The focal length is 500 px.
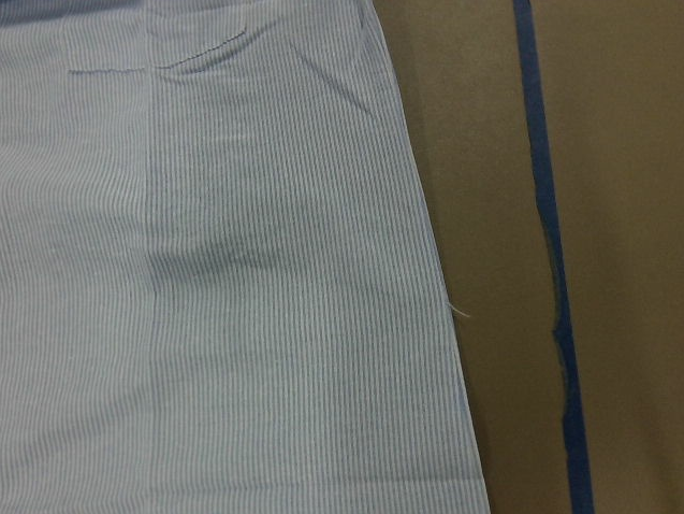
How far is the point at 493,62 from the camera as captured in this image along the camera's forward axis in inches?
10.91

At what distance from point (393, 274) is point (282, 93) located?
124mm

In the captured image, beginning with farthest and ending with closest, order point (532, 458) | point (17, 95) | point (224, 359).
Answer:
point (17, 95)
point (224, 359)
point (532, 458)

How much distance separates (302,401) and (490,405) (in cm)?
9.2

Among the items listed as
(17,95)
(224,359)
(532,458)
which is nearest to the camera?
(532,458)

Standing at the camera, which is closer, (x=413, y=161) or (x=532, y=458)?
(x=532, y=458)

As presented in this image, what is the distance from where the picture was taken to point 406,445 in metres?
0.238

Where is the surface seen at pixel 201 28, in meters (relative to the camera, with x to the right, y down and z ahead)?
(-0.085, -0.139, 0.301)

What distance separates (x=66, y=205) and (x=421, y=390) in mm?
222

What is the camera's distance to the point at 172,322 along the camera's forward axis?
26.4cm

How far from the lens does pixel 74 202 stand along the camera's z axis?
0.930 feet

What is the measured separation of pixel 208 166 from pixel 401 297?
131mm

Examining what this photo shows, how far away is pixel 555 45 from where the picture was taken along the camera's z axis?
275 mm

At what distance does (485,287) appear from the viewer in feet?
0.827

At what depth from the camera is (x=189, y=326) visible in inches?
10.29

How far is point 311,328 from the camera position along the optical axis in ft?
0.835

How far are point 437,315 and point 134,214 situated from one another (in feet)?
0.574

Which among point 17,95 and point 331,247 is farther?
point 17,95

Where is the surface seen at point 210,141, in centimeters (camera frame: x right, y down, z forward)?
(-7.5, -6.7, 28.6)

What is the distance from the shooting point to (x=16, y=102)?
0.997 feet

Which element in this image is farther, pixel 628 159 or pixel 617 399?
pixel 628 159

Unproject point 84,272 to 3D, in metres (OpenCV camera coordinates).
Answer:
(-0.143, 0.009, 0.275)

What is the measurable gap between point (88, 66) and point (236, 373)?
0.689 feet
